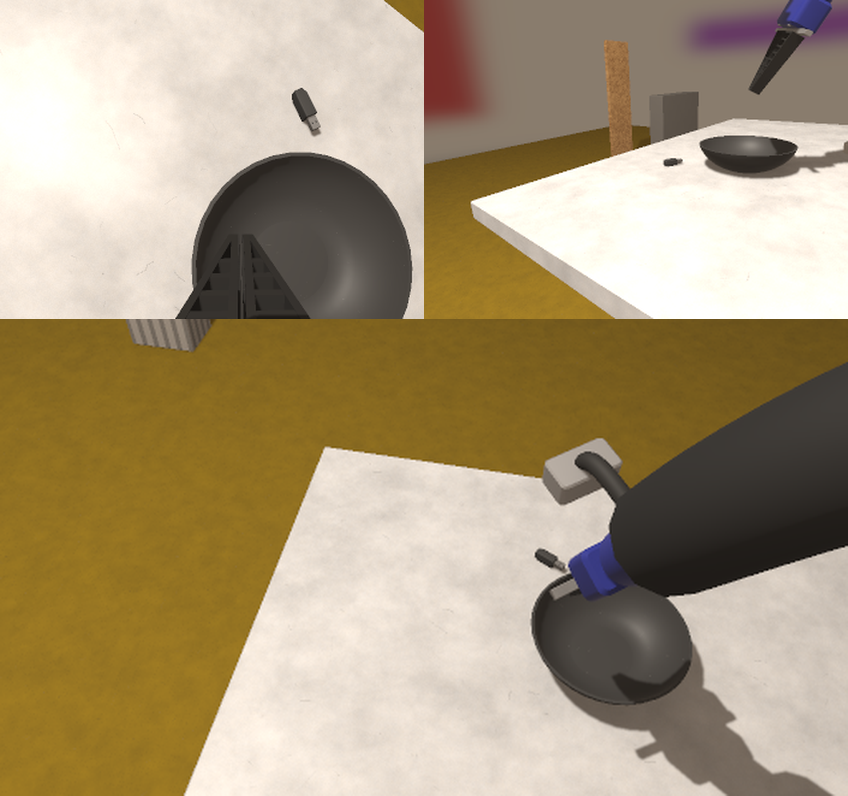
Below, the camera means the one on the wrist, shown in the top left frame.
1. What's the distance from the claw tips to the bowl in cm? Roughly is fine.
~16 centimetres
